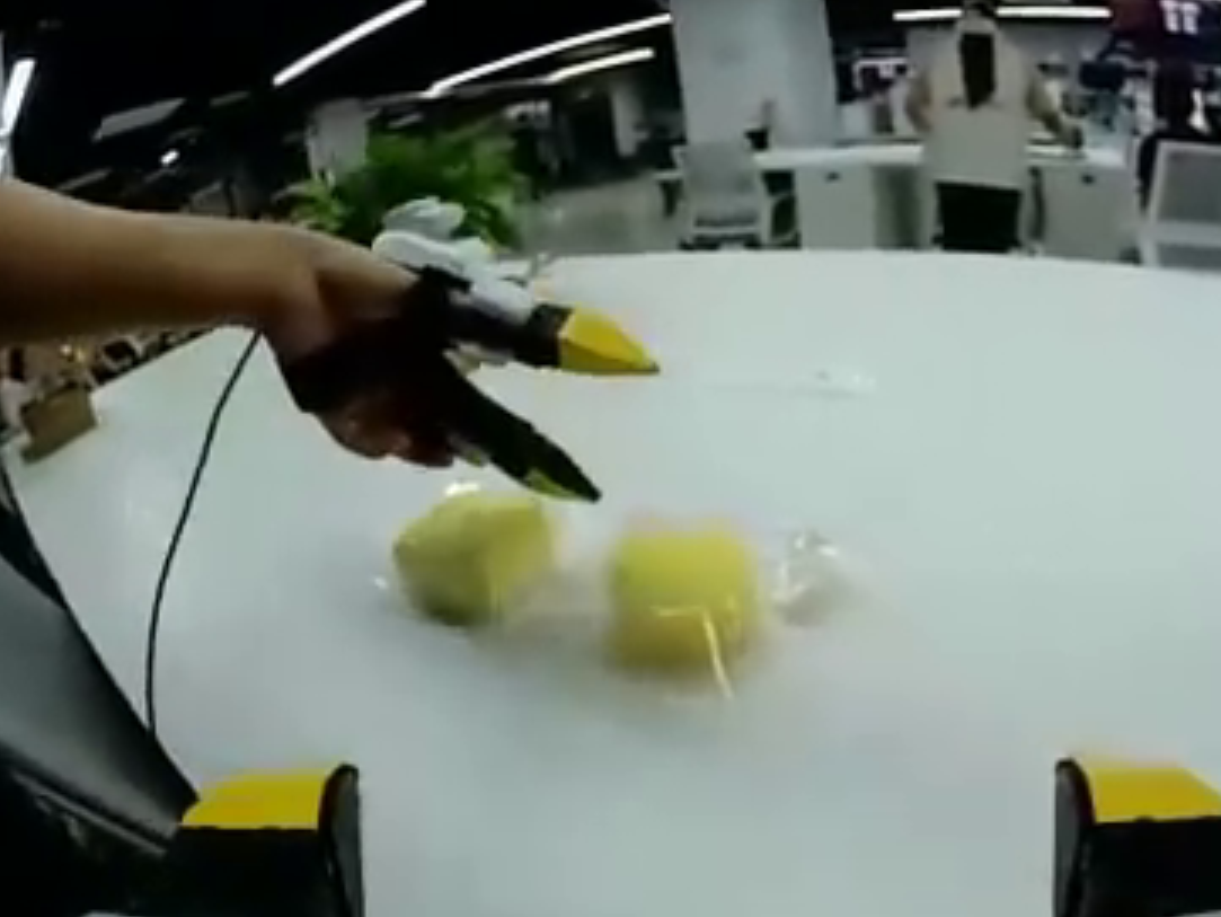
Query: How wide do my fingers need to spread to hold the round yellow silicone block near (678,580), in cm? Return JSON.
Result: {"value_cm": 7.7}
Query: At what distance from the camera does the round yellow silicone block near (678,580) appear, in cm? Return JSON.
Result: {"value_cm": 36.6}
